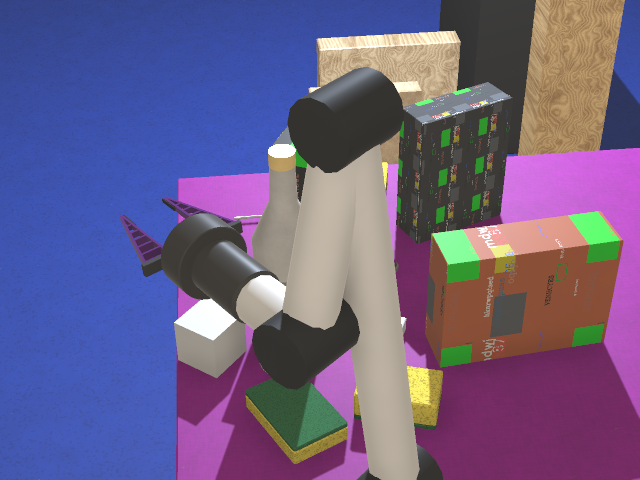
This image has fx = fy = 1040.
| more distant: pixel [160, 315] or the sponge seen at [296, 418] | pixel [160, 315] |
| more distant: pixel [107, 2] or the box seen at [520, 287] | pixel [107, 2] |
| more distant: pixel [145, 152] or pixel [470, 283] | pixel [145, 152] |
